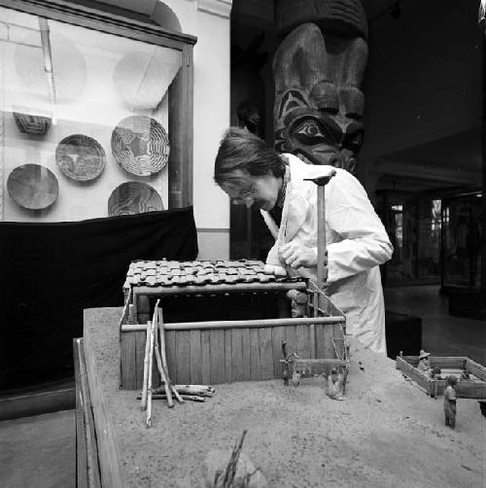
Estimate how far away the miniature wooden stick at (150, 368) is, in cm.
118.6
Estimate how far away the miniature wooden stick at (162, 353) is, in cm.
124.5
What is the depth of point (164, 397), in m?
1.212
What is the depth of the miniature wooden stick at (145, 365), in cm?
122.6
